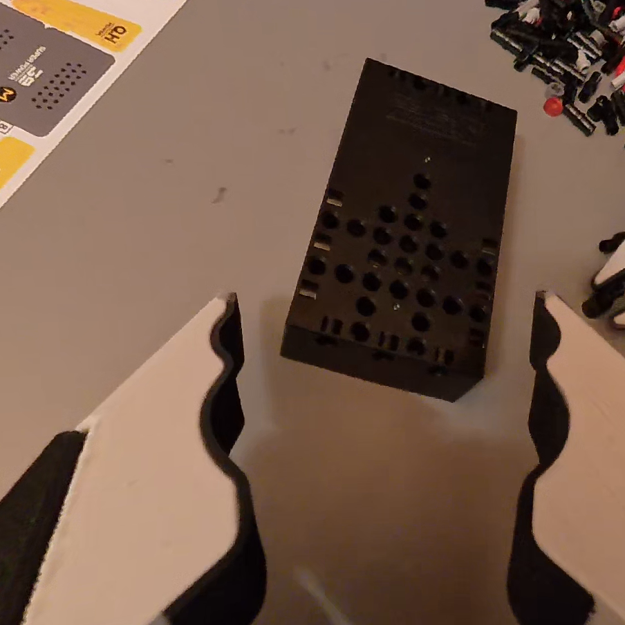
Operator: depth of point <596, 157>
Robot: 224 mm
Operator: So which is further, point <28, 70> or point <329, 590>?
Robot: point <28, 70>
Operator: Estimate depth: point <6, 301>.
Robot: 171 mm
